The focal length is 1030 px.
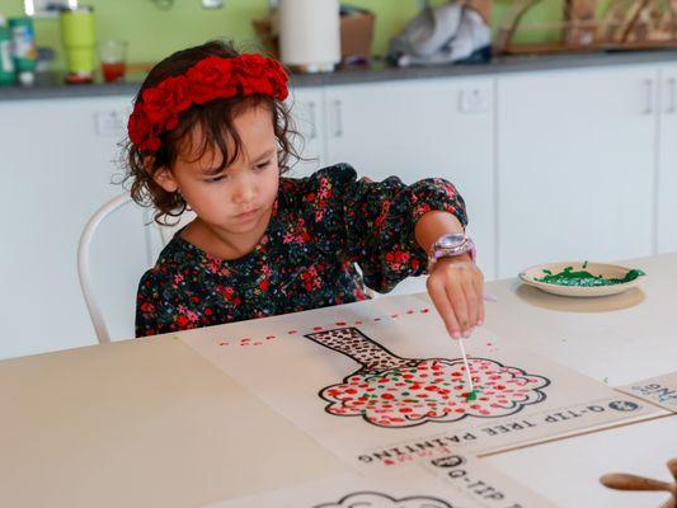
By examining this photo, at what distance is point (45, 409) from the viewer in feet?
3.41

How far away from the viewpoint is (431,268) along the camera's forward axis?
1.17 meters

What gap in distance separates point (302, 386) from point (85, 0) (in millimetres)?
2582

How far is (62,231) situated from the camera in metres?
2.86

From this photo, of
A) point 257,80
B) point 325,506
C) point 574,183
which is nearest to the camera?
point 325,506

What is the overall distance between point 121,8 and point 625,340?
2.55m

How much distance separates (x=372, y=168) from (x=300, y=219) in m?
1.57

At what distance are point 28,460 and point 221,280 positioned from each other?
624 mm

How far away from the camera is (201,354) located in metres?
1.17

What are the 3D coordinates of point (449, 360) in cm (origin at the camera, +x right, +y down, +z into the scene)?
(12, 12, 112)

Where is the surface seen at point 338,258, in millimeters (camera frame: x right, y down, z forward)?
(0, 7, 1576)

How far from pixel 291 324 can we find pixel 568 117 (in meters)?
2.27

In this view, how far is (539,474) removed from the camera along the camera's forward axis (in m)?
0.83

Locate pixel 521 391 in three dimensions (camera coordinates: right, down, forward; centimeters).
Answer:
(18, 14, 101)

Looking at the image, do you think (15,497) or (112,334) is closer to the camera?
(15,497)

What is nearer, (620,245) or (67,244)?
(67,244)

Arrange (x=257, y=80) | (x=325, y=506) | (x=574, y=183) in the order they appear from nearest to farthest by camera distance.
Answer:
1. (x=325, y=506)
2. (x=257, y=80)
3. (x=574, y=183)

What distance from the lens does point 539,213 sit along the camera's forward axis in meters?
3.37

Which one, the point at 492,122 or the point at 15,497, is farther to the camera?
the point at 492,122

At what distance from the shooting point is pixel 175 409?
1.01m

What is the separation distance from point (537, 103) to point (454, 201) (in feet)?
6.85

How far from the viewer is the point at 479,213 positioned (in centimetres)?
328

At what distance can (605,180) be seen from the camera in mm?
3439
